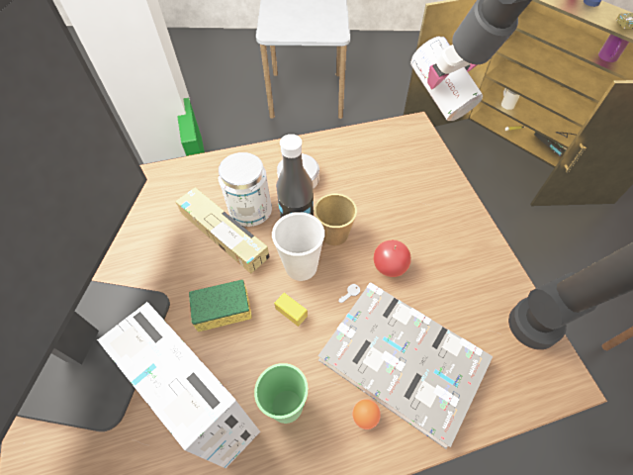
The actual distance between point (165, 459) and point (155, 93) is close to sixty-four inches.
In camera coordinates, the monitor at pixel (18, 236) has a depth of nineteen inches.
The depth of the box at pixel (179, 388) is seventeen inches.
The camera is separated from point (155, 93) by seventy-two inches.
